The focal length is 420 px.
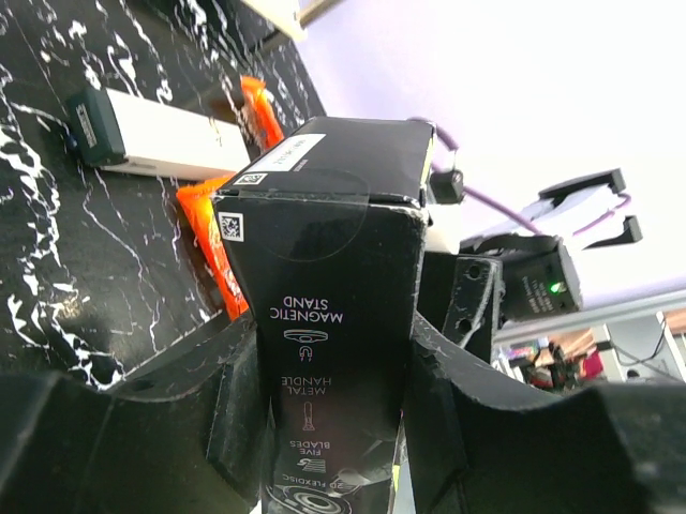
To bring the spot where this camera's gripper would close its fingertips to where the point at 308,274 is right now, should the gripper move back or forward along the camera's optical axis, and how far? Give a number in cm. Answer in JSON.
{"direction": "back", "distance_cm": 5.1}

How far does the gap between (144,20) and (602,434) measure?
0.55 m

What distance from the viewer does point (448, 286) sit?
0.26 meters

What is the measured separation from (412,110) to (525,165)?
0.23m

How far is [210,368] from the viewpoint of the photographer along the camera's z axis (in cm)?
8.4

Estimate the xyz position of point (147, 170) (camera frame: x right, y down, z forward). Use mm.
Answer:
(-175, -80, 368)

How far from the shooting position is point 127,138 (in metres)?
0.33

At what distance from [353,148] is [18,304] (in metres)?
0.27

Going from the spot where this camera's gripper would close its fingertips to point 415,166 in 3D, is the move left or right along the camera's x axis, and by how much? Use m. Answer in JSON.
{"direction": "right", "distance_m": 0.020}

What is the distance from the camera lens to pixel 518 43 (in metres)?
0.67

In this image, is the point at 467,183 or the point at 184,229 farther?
the point at 467,183

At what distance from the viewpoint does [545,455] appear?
0.03 metres

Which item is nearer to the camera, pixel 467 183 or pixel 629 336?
pixel 467 183

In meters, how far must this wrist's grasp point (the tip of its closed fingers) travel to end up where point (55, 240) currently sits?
0.26

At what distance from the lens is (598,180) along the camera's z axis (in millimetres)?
494

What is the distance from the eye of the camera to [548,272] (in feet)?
0.98

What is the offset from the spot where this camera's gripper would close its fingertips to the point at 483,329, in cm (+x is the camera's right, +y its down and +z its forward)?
(8.5, 2.1, 9.8)

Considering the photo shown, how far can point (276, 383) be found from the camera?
0.252 ft

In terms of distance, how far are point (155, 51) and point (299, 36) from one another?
0.861 ft

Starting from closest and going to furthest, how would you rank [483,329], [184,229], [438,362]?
[438,362] → [483,329] → [184,229]

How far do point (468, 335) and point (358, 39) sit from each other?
26.79 inches

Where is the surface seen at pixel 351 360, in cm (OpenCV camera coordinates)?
(0.2, 2.6, 10.8)

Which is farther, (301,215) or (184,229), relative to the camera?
(184,229)

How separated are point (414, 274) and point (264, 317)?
4.0 cm

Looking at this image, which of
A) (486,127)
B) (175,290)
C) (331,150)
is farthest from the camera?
(486,127)

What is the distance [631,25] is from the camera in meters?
0.62

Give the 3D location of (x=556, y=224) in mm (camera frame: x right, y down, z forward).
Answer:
(226, -39, 441)
